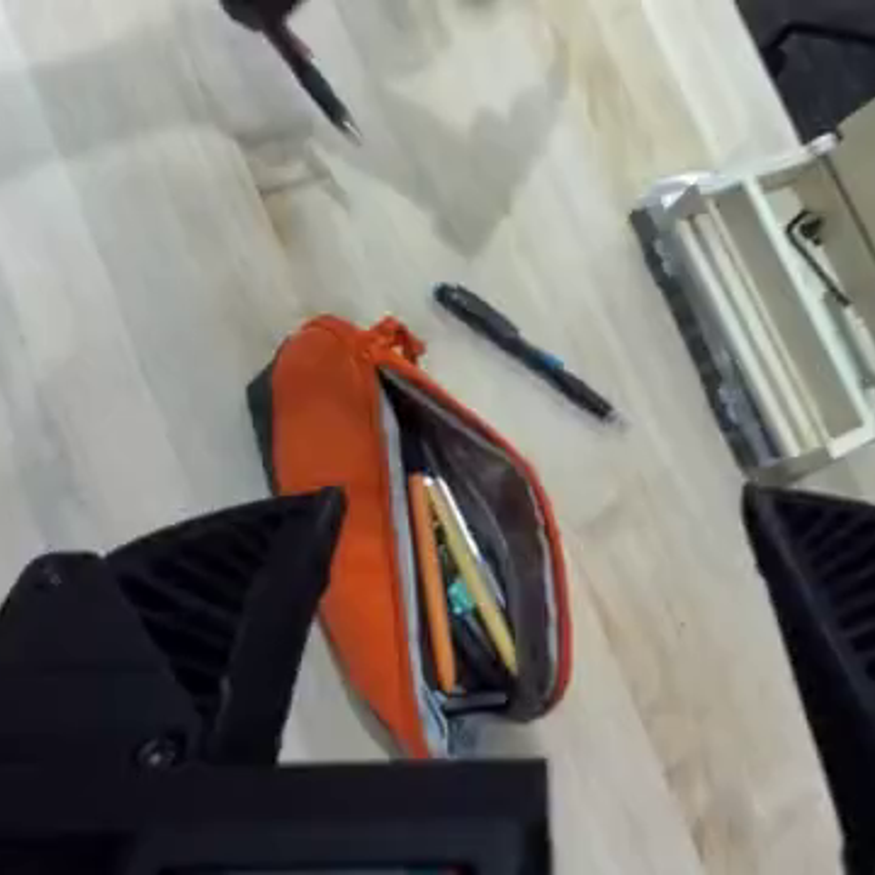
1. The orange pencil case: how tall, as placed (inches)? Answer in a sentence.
As it sits, the orange pencil case is 4.1 inches tall.
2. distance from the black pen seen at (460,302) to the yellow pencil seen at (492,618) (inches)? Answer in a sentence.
As the crow flies, the black pen seen at (460,302) to the yellow pencil seen at (492,618) is 7.3 inches.
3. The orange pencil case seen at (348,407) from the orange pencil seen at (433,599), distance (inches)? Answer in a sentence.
Between the orange pencil case seen at (348,407) and the orange pencil seen at (433,599), the distance is 4.3 inches.
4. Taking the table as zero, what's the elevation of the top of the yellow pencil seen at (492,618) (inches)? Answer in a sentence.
Measured up from the table, the highest point of the yellow pencil seen at (492,618) is at 1.3 inches.
